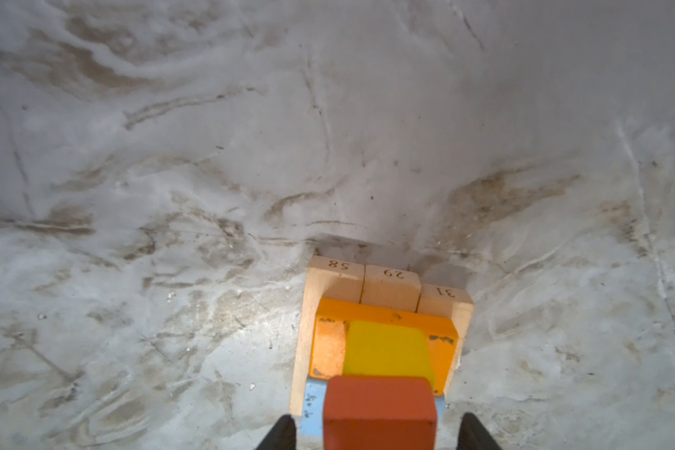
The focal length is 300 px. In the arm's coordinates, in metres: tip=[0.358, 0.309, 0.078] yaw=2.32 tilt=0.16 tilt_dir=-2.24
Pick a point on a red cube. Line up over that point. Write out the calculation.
Red cube: at (379, 430)
Spot straight below the gripper: (374, 433)
Offset right in the image ≈ 0.002 m
Offset up in the image ≈ 0.015 m
Image right, in the arm's axes = (cos(yaw), sin(yaw)) = (cos(2.32), sin(2.32)) = (-0.681, 0.732)
Image up, in the arm's axes = (-sin(yaw), cos(yaw)) = (-0.732, -0.681)
Move = offset right · image right + offset up · image up = 0.002 · (-0.681, 0.732) + 0.015 · (-0.732, -0.681) = (-0.012, -0.009) m
New position = tip + move = (0.358, 0.309) + (-0.012, -0.009) = (0.346, 0.300) m
Length of the move = √((-0.012)² + (-0.009)²) = 0.015 m
Lined up before moving (within 0.02 m)? 0.015 < 0.02, so yes
